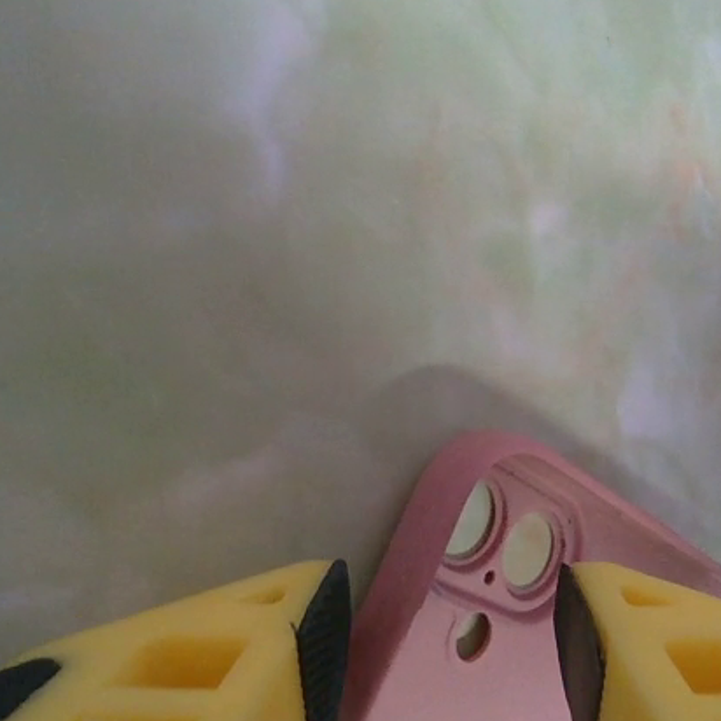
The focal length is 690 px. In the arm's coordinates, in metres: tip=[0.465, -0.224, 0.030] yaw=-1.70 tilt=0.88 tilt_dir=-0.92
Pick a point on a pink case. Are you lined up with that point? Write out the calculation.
Pink case: pixel (417, 697)
Where the gripper would land if it went straight down: (412, 539)
Error right in the image ≈ 0.004 m
Error up in the image ≈ -0.027 m
Image right, in the arm's axes = (cos(yaw), sin(yaw)) = (cos(-1.70), sin(-1.70)) = (-0.129, -0.992)
Image up, in the arm's axes = (-sin(yaw), cos(yaw)) = (0.992, -0.129)
Move = error right · image right + error up · image up = 0.004 · (-0.129, -0.992) + (-0.027) · (0.992, -0.129) = (-0.027, 0.000) m
Target = tip + move = (0.465, -0.224) + (-0.027, 0.000) = (0.438, -0.224) m
Distance to move = √((-0.027)² + 0.000²) = 0.027 m
Lined up (within 0.02 m)? 0.027 ≥ 0.02, so no
